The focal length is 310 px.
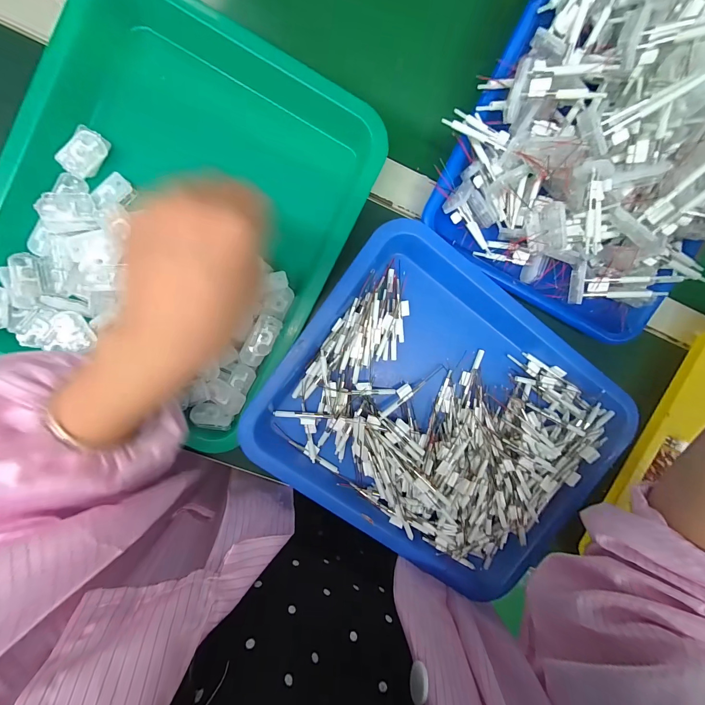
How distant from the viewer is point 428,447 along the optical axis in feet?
1.007

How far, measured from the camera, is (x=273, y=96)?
0.897 ft

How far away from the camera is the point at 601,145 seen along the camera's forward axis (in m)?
0.200

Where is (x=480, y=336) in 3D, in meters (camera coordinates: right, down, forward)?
(0.134, -0.017, 0.319)

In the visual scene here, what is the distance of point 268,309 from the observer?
0.925 ft

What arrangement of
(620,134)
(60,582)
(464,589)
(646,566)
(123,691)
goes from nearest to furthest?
(123,691), (60,582), (620,134), (646,566), (464,589)

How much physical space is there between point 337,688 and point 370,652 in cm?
3.0

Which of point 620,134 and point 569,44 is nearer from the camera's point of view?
point 620,134

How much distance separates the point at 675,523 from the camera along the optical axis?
0.236 m

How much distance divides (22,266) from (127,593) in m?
0.271

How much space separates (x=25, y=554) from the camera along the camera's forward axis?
160 mm

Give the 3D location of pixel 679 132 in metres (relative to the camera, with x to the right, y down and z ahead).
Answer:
(0.240, -0.161, 0.224)

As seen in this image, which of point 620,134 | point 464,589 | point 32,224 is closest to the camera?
point 620,134

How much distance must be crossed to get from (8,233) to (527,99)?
16.74 inches

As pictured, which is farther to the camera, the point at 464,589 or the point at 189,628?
the point at 464,589

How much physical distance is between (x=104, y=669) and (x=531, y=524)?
34.9 cm

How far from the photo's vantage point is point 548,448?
0.308m

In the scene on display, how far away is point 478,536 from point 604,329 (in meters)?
0.246

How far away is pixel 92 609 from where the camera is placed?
6.47 inches

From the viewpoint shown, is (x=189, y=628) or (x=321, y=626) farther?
(x=321, y=626)

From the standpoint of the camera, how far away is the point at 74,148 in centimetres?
25.0

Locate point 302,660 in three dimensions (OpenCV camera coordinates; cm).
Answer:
(-3.1, 19.4, 19.3)
